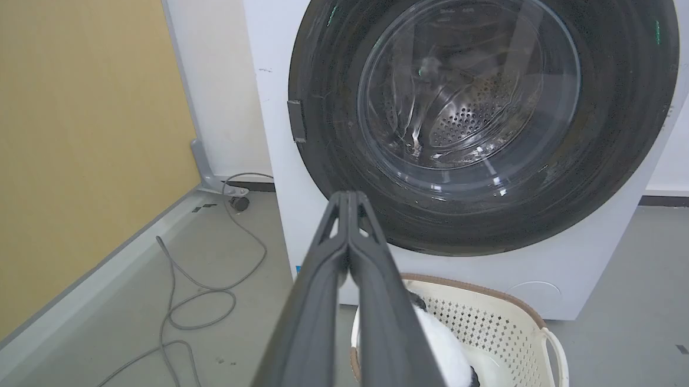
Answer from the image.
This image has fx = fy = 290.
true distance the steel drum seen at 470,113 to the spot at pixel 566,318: 49.7 cm
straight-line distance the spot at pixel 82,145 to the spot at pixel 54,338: 46.3 cm
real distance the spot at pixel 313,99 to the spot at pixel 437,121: 20.5 cm
